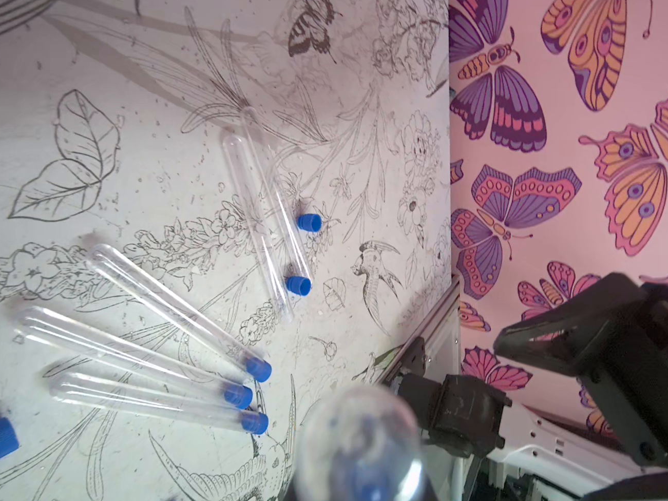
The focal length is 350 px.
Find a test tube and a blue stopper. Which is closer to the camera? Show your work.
Test tube: at (41, 324), depth ≈ 17.3 cm
Blue stopper: at (298, 284), depth ≈ 30.3 cm
Compare the depths: 17.3 < 30.3
Closer: test tube
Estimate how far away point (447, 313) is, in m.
0.705
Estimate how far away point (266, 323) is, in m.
0.299
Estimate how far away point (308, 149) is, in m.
0.322
